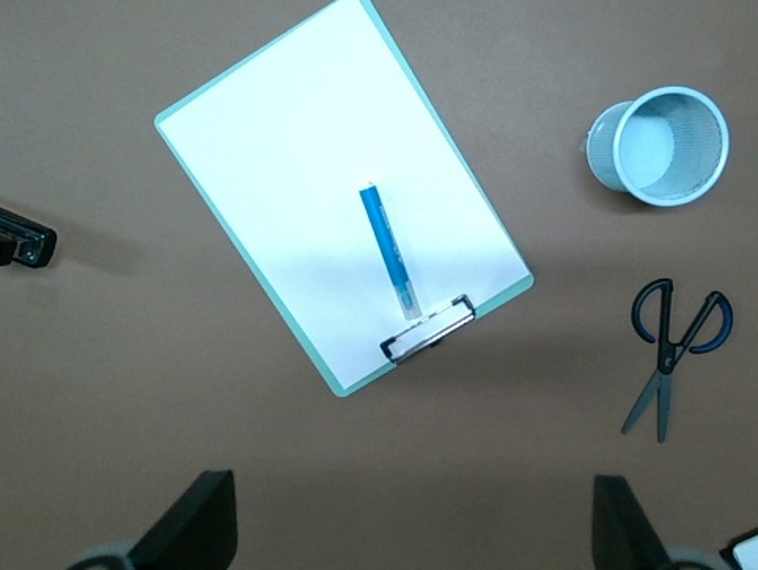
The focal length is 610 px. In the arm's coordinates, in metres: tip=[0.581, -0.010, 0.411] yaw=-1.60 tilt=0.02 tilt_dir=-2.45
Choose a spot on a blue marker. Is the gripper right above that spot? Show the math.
Blue marker: at (370, 196)
Where the gripper would land: (437, 274)
Gap right in the image ≈ -0.058 m
Gap up in the image ≈ 0.074 m
Image right, in the arm's axes = (cos(yaw), sin(yaw)) = (cos(-1.60), sin(-1.60)) = (-0.029, -1.000)
Image up, in the arm's axes = (-sin(yaw), cos(yaw)) = (1.000, -0.029)
Move = gap right × image right + gap up × image up = -0.058 × (-0.029, -1.000) + 0.074 × (1.000, -0.029) = (0.076, 0.056) m
Goal = tip + move = (0.581, -0.010) + (0.076, 0.056) = (0.657, 0.046) m
Distance to move = √(0.076² + 0.056²) = 0.094 m
Lined up (within 0.02 m)? 0.094 ≥ 0.02, so no
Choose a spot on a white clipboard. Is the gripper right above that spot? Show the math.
White clipboard: at (324, 115)
Where the gripper would land: (437, 274)
Gap right in the image ≈ -0.097 m
Gap up in the image ≈ 0.147 m
Image right, in the arm's axes = (cos(yaw), sin(yaw)) = (cos(-1.60), sin(-1.60)) = (-0.029, -1.000)
Image up, in the arm's axes = (-sin(yaw), cos(yaw)) = (1.000, -0.029)
Move = gap right × image right + gap up × image up = -0.097 × (-0.029, -1.000) + 0.147 × (1.000, -0.029) = (0.150, 0.093) m
Goal = tip + move = (0.581, -0.010) + (0.150, 0.093) = (0.731, 0.083) m
Distance to move = √(0.150² + 0.093²) = 0.176 m
Lined up (within 0.02 m)? 0.176 ≥ 0.02, so no
